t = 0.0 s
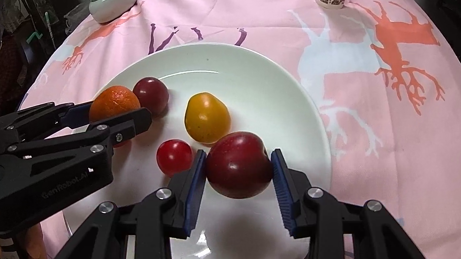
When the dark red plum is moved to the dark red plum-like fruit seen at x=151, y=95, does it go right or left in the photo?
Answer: left
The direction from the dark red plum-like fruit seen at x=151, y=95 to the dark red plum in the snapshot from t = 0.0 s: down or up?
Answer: down
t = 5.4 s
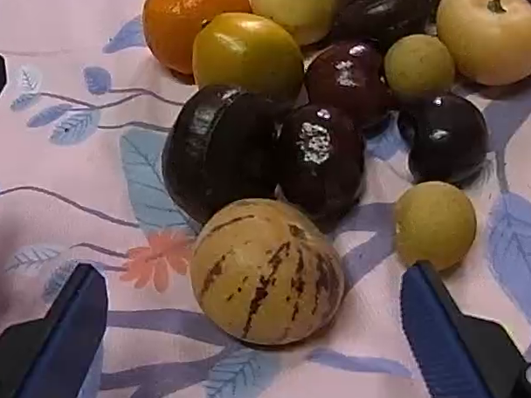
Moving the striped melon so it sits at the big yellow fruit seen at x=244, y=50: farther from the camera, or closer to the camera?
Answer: farther
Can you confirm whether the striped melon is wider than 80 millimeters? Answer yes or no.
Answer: no
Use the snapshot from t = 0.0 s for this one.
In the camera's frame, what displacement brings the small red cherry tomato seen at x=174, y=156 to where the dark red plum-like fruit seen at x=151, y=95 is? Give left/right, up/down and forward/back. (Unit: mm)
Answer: left by 35 millimeters, then up by 49 millimeters, then forward by 35 millimeters
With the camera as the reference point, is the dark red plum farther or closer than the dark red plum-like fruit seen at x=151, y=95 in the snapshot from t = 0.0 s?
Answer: closer
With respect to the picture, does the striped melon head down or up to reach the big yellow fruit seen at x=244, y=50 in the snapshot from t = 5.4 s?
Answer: up
